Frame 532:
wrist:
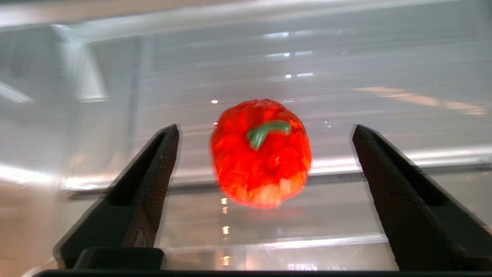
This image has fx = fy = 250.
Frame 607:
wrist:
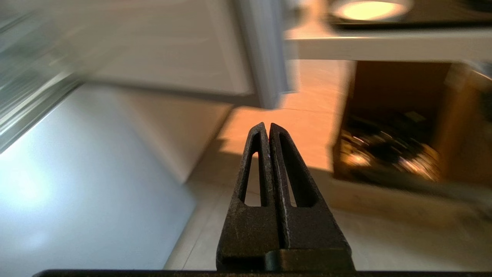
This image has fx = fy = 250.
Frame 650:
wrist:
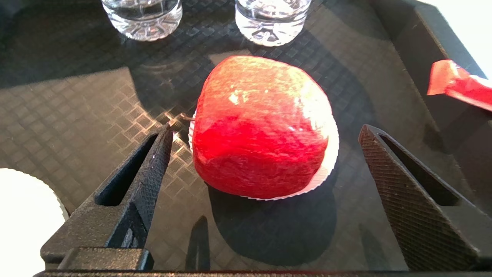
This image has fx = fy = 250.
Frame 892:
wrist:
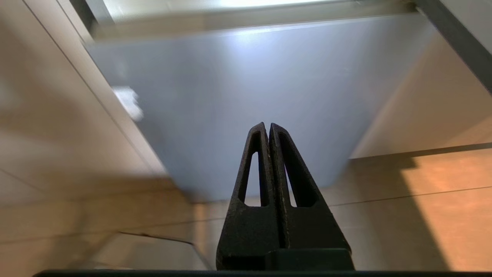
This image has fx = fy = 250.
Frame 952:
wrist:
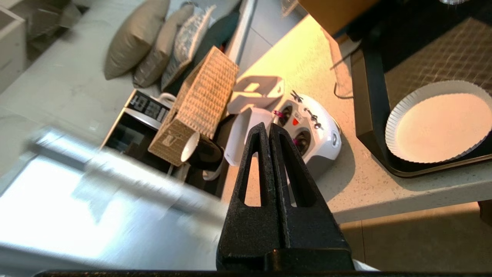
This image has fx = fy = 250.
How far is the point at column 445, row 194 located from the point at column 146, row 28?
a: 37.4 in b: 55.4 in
b: 55.4 in
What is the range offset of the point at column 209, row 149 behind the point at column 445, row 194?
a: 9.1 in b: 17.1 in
b: 17.1 in
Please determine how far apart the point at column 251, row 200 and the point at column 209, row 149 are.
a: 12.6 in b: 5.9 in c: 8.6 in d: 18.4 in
c: 8.6 in
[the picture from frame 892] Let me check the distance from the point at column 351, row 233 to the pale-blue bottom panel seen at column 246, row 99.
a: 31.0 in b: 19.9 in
a: 31.0 in
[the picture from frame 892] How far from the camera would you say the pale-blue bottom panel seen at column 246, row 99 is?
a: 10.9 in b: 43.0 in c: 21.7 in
c: 21.7 in
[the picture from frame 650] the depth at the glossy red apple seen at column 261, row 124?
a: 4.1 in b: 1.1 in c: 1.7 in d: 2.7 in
a: 4.1 in
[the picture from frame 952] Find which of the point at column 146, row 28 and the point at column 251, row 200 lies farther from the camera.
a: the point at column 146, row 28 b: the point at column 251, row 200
a: the point at column 146, row 28
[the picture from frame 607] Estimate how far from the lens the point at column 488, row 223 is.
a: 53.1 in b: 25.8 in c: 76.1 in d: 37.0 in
d: 37.0 in
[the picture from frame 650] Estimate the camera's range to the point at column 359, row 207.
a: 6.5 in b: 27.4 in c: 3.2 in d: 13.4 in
a: 6.5 in
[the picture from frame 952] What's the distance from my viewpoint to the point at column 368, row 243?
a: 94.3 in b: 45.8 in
b: 45.8 in
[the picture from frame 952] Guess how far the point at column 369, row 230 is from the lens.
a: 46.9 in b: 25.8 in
a: 46.9 in
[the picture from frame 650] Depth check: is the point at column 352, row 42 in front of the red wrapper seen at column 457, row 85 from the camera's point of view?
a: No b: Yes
a: No
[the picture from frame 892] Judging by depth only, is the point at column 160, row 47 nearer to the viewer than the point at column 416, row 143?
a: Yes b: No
a: Yes
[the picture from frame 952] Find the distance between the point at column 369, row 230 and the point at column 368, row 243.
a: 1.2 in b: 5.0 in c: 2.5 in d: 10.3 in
c: 2.5 in
